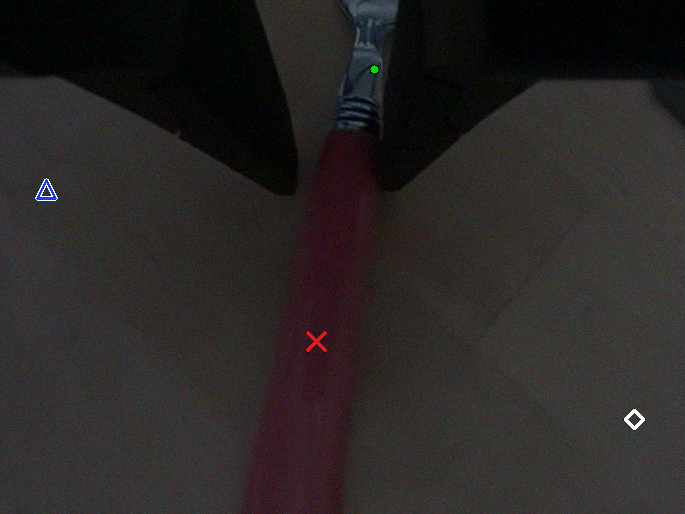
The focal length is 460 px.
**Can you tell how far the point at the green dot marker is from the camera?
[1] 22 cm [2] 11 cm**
[2]

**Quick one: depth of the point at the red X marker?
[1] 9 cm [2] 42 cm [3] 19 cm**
[1]

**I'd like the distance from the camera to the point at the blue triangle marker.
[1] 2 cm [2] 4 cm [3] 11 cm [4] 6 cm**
[3]

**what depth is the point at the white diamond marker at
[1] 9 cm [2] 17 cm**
[1]

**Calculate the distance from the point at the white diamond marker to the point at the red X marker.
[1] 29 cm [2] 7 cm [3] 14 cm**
[2]

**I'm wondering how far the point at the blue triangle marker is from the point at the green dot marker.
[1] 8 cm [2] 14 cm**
[1]

